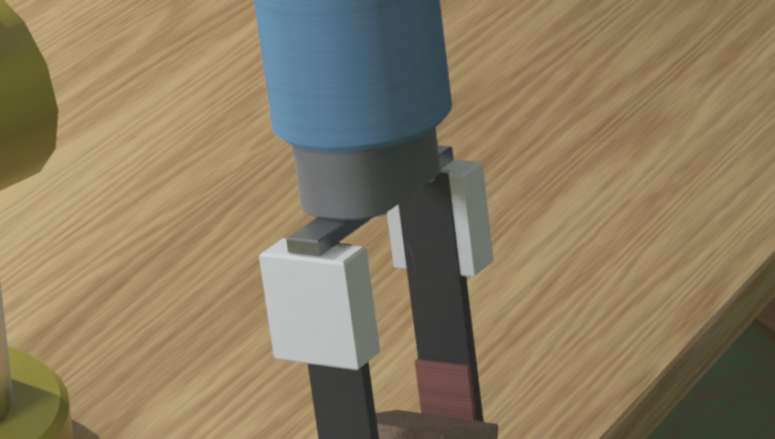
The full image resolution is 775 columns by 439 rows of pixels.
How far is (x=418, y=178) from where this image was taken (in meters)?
0.970

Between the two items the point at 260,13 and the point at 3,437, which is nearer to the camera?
the point at 260,13

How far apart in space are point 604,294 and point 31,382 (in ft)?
1.018

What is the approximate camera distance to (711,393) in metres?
2.504

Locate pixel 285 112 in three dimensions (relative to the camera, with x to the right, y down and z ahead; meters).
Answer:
(-0.036, -0.037, 0.946)

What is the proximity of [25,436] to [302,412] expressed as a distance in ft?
0.480

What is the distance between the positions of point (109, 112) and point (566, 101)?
0.270 metres

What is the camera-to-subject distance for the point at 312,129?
0.940 m

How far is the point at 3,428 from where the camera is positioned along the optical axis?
1.246m

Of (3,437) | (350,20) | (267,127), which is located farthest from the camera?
(267,127)

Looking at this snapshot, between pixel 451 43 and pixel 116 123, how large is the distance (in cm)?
22.1

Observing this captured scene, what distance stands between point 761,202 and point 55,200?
39.2 cm

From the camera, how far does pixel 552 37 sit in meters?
1.667

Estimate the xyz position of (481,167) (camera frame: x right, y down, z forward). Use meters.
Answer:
(0.035, -0.019, 1.010)

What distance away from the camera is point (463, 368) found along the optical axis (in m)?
1.028

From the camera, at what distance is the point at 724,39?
1.659 metres

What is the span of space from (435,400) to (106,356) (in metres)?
0.360

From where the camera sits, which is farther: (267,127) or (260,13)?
(267,127)

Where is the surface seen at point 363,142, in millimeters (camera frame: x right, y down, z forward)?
(-8, -27, 937)

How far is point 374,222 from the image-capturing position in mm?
1474

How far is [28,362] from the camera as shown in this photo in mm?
1295

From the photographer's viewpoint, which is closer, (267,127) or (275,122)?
(275,122)

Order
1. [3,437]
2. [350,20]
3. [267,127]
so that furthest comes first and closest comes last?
1. [267,127]
2. [3,437]
3. [350,20]
